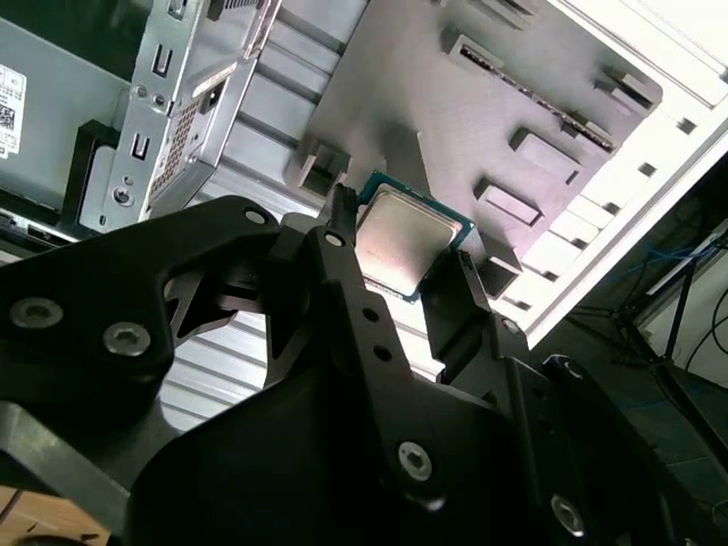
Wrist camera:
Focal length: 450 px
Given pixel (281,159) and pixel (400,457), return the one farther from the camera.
pixel (281,159)
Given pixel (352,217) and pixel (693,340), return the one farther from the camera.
pixel (693,340)
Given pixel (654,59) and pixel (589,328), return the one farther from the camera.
pixel (589,328)
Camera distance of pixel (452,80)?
32.4 centimetres
